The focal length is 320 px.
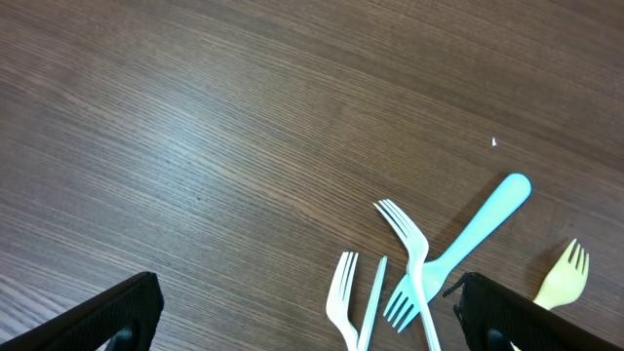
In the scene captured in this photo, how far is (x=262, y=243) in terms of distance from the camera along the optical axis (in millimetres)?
233

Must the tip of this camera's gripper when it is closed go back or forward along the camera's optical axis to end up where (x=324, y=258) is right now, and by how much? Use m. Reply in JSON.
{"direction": "forward", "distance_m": 0.139}

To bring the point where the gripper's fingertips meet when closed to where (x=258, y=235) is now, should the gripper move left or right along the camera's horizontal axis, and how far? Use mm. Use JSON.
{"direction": "left", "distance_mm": 39}

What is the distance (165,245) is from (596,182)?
0.35 metres

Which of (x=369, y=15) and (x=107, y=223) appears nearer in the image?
(x=107, y=223)

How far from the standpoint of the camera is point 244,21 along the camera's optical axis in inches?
10.62

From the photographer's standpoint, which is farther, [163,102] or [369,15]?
[369,15]

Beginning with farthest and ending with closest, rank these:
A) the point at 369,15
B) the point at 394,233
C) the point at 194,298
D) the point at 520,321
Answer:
the point at 369,15
the point at 394,233
the point at 194,298
the point at 520,321

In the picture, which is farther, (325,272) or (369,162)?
(369,162)

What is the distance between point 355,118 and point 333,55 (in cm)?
6.0

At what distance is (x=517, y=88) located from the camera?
278 millimetres

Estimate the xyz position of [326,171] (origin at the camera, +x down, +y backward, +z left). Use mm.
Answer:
(-4, -248, -10)

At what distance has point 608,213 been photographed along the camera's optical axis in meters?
0.26

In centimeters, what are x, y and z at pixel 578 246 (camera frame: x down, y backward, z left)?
(5.6, -25.0, -21.3)

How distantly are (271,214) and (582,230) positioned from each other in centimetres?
25.1

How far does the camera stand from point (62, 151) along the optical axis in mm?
235

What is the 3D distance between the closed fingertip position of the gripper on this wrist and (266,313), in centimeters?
14.6

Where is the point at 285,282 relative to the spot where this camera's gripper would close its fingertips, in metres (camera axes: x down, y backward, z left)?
(0.043, -0.133, 0.019)

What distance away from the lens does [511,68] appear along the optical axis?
0.923 ft

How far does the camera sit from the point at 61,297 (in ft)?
0.70

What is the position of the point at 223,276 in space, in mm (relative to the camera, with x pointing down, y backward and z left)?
(72, -226, 64)

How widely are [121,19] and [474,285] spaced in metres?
0.31

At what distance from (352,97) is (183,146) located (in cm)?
14.0

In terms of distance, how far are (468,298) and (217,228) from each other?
18.2 cm

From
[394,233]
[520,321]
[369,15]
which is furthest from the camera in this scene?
[369,15]

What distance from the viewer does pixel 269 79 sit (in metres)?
0.26

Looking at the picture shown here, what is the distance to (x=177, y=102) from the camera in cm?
25.0
